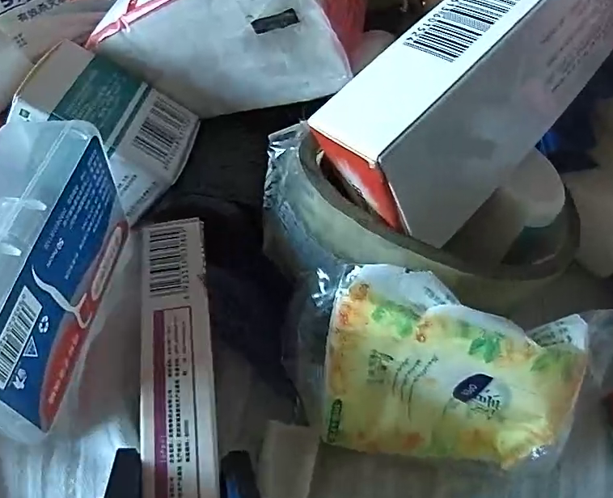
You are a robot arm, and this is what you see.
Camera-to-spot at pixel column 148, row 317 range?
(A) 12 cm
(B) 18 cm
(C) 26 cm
A

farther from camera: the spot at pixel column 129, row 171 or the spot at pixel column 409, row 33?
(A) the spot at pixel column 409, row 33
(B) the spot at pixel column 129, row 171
B

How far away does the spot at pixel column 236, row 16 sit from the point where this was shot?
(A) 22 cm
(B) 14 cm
B

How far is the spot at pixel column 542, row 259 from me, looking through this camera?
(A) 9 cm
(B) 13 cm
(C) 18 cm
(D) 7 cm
B

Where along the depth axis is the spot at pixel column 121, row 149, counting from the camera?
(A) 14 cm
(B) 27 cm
A

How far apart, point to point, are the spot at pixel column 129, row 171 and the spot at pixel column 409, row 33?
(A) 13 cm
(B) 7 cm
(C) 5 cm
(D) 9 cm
D

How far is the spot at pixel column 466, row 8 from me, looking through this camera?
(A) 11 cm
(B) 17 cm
A

